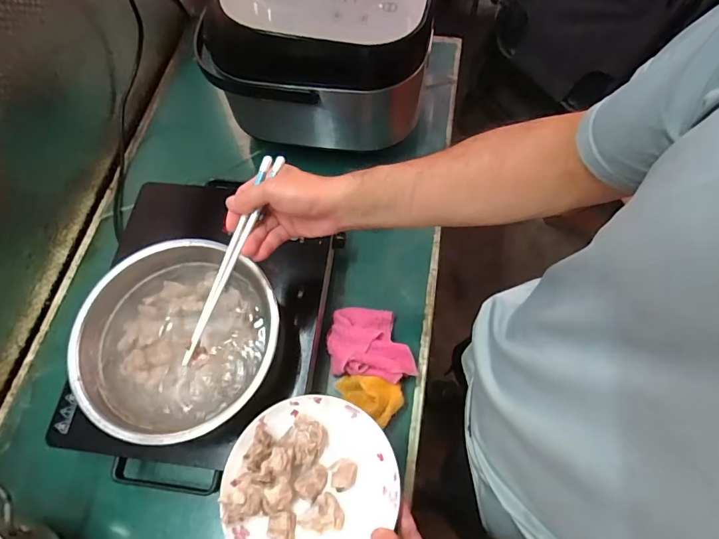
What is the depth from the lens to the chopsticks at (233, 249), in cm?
47.2
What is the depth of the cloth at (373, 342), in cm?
60.5
